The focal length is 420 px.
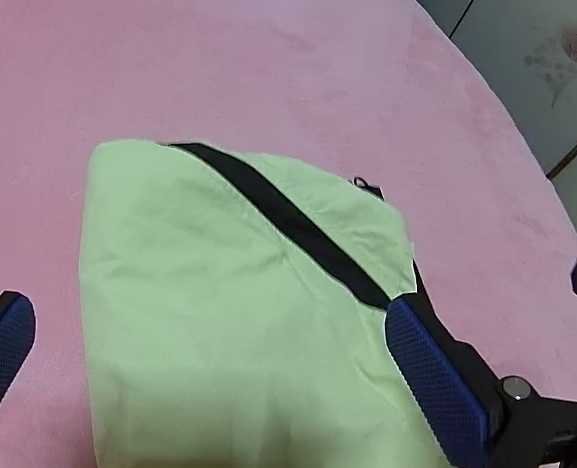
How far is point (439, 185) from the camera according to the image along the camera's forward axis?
572 mm

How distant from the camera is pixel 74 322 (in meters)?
0.306

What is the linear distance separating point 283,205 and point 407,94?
438 millimetres

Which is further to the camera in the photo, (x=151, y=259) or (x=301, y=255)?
(x=301, y=255)

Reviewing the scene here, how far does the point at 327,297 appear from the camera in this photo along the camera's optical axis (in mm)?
311

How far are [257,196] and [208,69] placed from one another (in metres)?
0.272

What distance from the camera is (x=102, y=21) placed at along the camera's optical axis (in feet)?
1.584

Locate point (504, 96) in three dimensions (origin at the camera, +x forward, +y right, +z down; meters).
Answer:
(1.313, 0.805, -0.456)

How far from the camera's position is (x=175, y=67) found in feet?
1.608

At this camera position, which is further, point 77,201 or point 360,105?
point 360,105

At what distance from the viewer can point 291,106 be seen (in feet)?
1.745

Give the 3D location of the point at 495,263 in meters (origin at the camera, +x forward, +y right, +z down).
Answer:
(0.543, 0.296, 0.049)

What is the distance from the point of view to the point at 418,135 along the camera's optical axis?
1.999ft

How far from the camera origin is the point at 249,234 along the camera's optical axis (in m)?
0.314

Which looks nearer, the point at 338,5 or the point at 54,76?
the point at 54,76

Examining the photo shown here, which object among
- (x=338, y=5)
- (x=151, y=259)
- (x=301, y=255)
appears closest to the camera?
(x=151, y=259)

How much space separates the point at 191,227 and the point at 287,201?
81 mm

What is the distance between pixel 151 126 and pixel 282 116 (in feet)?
0.557

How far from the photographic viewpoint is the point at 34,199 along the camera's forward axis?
13.27 inches

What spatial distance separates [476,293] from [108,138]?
1.570 ft

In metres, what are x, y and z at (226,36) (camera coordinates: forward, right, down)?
(0.557, -0.084, -0.288)

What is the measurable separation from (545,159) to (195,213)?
4.310ft

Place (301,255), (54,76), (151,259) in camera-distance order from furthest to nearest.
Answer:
(54,76) > (301,255) > (151,259)
